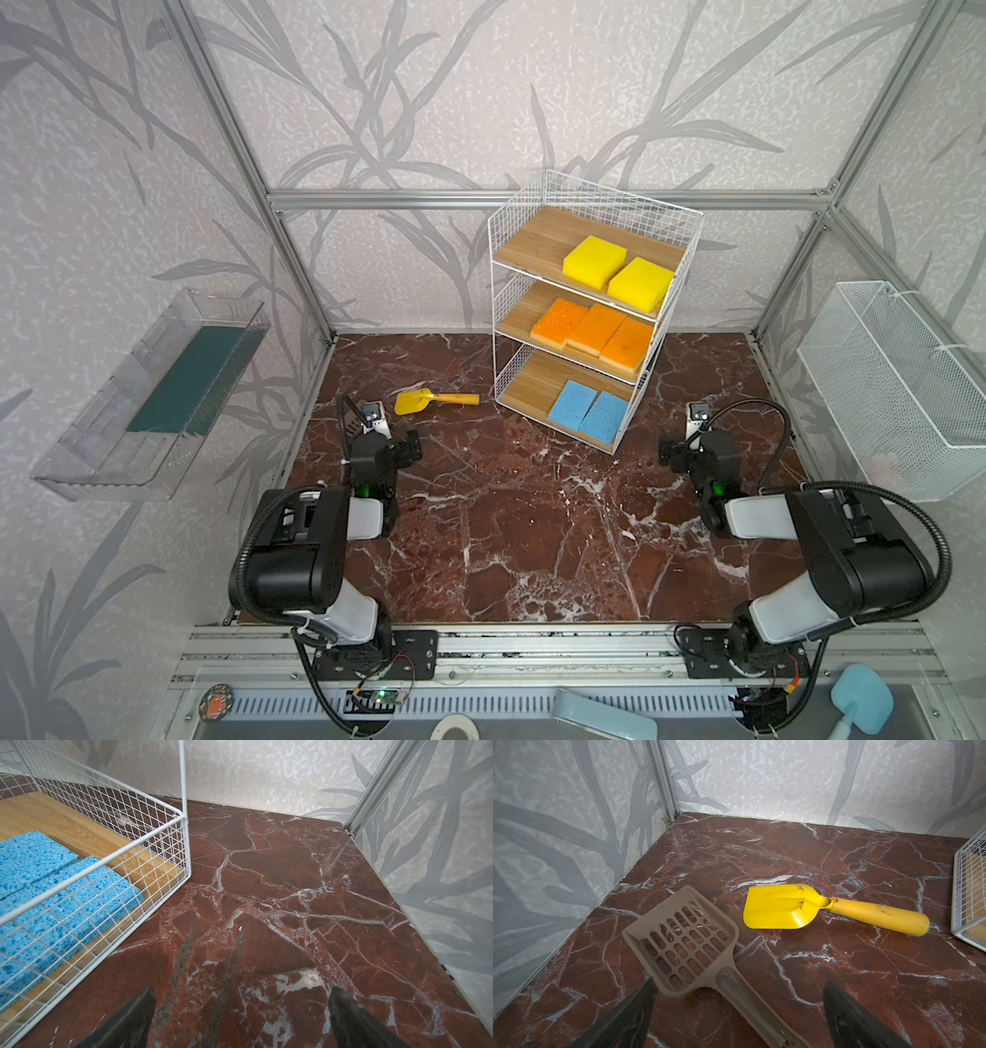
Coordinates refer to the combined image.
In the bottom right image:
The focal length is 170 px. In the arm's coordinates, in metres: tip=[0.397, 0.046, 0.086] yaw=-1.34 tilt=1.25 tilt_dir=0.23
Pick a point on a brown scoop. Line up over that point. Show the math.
Brown scoop: at (685, 943)
Spot straight below the gripper: (738, 1023)
Error right in the image ≈ -0.060 m
Error up in the image ≈ 0.073 m
Image right, in the arm's axes = (cos(yaw), sin(yaw)) = (cos(-1.34), sin(-1.34)) = (0.229, -0.973)
Image up, in the arm's axes = (-sin(yaw), cos(yaw)) = (0.973, 0.229)
Move = error right × image right + error up × image up = -0.060 × (0.229, -0.973) + 0.073 × (0.973, 0.229) = (0.057, 0.075) m
Target = tip + move = (0.397, 0.046) + (0.057, 0.075) = (0.454, 0.121) m
Length of the move = √(0.057² + 0.075²) = 0.094 m
Lined up already (within 0.02 m)? 0.094 ≥ 0.02, so no
